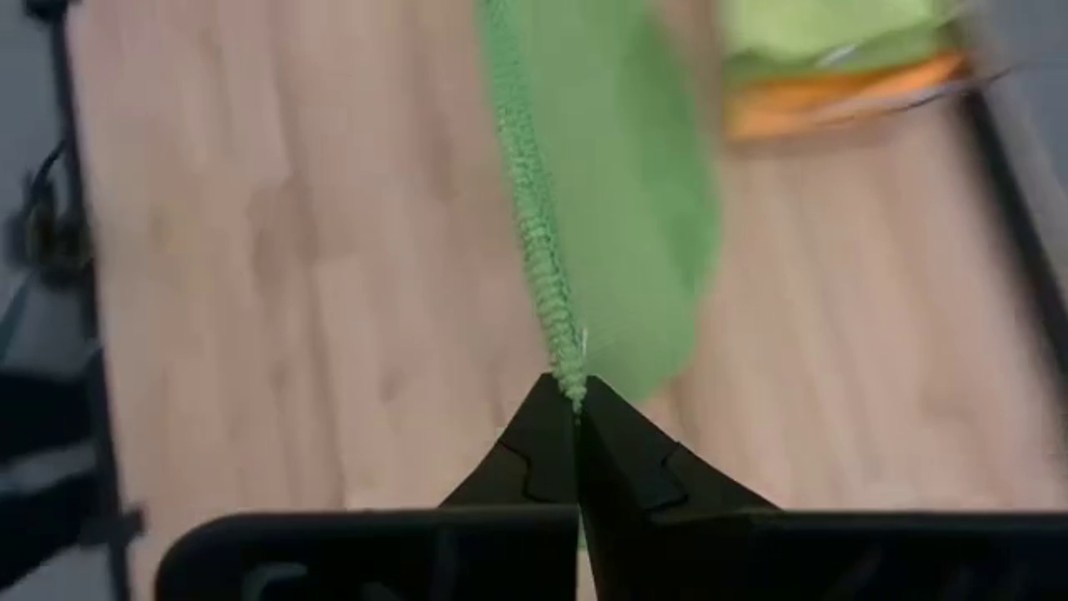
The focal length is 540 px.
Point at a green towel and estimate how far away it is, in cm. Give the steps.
Pixel: (791, 35)
Edges: (728, 40), (948, 40)
Span in pixels = 948 - 728 = 220 px
Physical span ≈ 16.0 cm
Depth = focal length × physical span / span in pixels = 540 × 16.0 / 220 = 39.3 cm
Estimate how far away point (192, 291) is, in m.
0.469
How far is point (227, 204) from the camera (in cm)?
47.5
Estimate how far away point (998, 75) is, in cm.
41.8
